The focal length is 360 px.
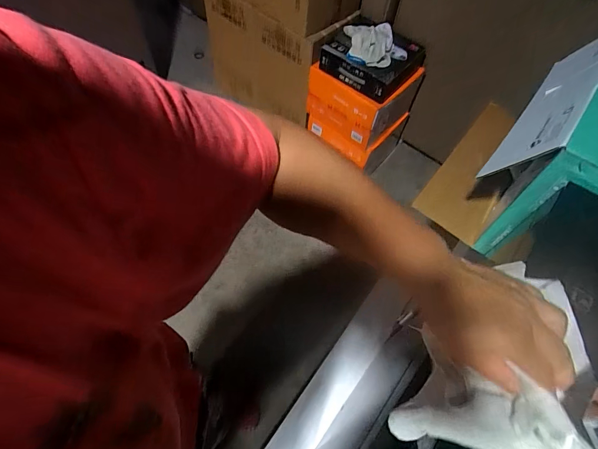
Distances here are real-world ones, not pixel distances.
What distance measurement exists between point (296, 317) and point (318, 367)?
0.194 metres

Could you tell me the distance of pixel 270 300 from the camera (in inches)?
53.39

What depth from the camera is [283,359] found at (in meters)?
1.261

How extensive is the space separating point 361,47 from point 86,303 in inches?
58.22

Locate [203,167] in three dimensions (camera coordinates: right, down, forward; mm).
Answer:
(-57, -34, 215)

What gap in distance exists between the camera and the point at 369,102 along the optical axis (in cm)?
141.4

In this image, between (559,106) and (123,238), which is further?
(559,106)

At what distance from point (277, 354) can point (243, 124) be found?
1.145 m

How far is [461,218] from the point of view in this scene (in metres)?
0.731

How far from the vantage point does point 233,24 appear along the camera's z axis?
5.604ft

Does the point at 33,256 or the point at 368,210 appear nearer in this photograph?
the point at 33,256

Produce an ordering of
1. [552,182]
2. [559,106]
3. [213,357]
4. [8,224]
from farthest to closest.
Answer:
[213,357], [559,106], [552,182], [8,224]

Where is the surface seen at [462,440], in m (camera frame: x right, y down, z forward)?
(0.130, 0.171, 0.284)

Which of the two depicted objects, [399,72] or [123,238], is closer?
[123,238]

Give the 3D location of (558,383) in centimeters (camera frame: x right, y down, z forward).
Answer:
(21.2, 13.0, 29.3)

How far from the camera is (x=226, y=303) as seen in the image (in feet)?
4.470

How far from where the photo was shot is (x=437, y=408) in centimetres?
29.8

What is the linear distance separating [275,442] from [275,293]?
1.597ft

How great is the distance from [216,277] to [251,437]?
21.58 inches

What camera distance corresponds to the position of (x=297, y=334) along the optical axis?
1296mm

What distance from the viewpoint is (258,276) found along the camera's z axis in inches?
54.43

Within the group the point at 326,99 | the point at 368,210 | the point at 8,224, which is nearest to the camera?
the point at 8,224

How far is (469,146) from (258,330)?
3.076 ft
